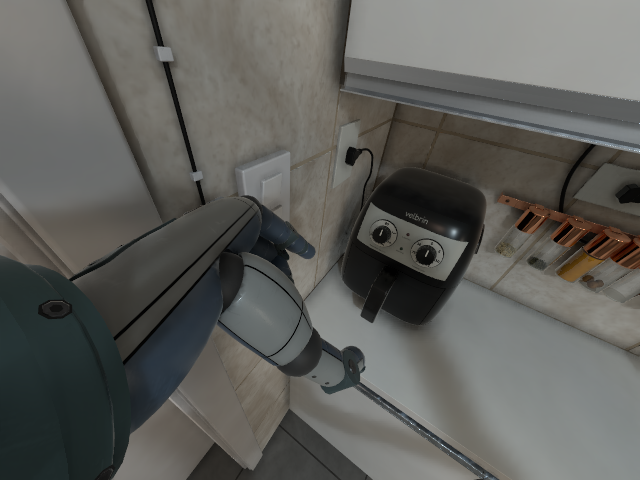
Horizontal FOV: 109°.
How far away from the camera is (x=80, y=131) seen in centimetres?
13.6

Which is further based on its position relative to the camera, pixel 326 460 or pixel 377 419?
pixel 326 460

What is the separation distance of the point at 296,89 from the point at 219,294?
0.974 ft

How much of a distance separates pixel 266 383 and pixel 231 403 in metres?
0.211

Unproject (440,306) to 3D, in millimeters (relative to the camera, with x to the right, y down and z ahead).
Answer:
(290, 160, 555)

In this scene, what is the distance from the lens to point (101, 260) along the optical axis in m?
0.062

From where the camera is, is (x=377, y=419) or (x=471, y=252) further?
(x=377, y=419)

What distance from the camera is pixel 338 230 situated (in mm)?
668

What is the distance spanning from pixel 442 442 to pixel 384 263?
1.410 feet

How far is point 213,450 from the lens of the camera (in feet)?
3.532

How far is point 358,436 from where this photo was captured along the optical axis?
0.790 meters

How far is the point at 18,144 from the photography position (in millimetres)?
119

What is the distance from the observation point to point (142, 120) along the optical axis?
0.168m

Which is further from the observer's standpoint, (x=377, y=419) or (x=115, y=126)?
(x=377, y=419)

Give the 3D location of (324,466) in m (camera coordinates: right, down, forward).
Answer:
(0.021, 1.051, 1.072)

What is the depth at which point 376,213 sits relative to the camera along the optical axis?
52.9cm

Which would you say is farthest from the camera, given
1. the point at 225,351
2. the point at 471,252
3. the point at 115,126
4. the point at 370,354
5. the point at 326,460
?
the point at 326,460

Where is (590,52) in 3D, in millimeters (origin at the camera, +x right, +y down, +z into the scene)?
(238, -165, 203)

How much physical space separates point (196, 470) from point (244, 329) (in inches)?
57.59

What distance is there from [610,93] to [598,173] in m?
0.438

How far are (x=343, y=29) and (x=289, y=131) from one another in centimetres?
16.0

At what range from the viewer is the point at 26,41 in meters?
0.108

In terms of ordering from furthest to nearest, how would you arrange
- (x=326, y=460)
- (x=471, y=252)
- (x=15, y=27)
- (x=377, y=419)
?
(x=326, y=460), (x=377, y=419), (x=471, y=252), (x=15, y=27)
